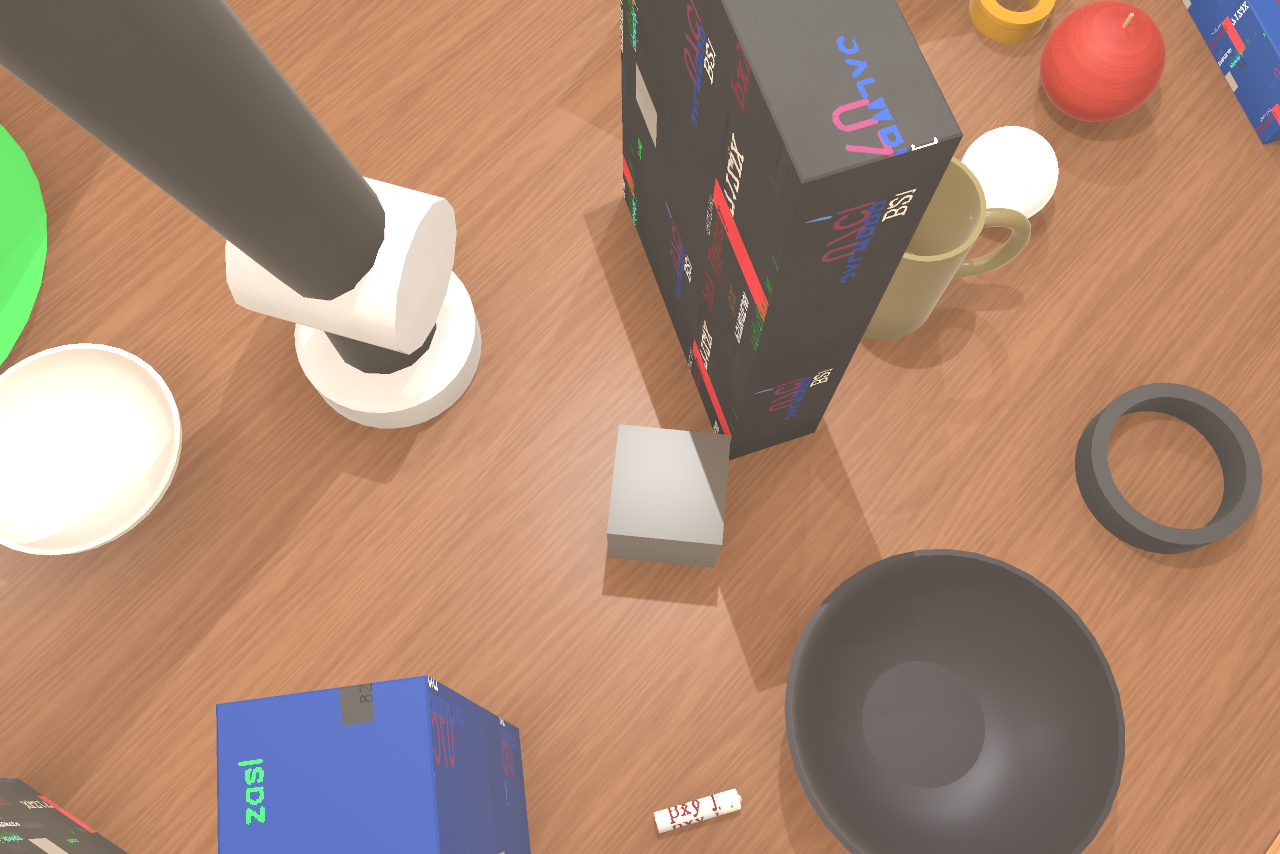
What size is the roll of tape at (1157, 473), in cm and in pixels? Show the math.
True size ≈ 9.8 cm
Opposite edges: (1090, 510), (1245, 426)
Size in the image = √((1245 - 1090)² + (510 - 426)²) = 176 px
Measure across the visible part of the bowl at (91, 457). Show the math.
True size ≈ 11.5 cm
Opposite edges: (91, 344), (91, 549)
Size in the image = 549 - 344 = 205 px
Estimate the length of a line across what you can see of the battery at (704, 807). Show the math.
True size ≈ 4.4 cm
Opposite edges: (656, 822), (740, 797)
Size in the image = √((740 - 656)² + (822 - 797)²) = 88 px
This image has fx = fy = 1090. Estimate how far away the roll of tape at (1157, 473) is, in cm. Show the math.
Depth = focal length · true size / size in the image = 1090 · 9.8 / 176 = 60.7 cm
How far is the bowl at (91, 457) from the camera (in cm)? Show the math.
Depth = focal length · true size / size in the image = 1090 · 11.5 / 205 = 61.1 cm
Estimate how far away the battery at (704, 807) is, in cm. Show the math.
Depth = focal length · true size / size in the image = 1090 · 4.4 / 88 = 54.5 cm
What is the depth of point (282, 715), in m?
0.32
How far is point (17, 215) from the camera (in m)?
0.65
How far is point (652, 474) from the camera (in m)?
0.56
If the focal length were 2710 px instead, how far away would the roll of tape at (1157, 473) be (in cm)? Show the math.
Depth = focal length · true size / size in the image = 2710 · 9.8 / 176 = 150.9 cm
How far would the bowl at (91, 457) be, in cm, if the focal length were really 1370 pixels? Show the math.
Depth = focal length · true size / size in the image = 1370 · 11.5 / 205 = 76.9 cm
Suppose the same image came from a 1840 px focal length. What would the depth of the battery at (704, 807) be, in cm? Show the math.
Depth = focal length · true size / size in the image = 1840 · 4.4 / 88 = 92.0 cm
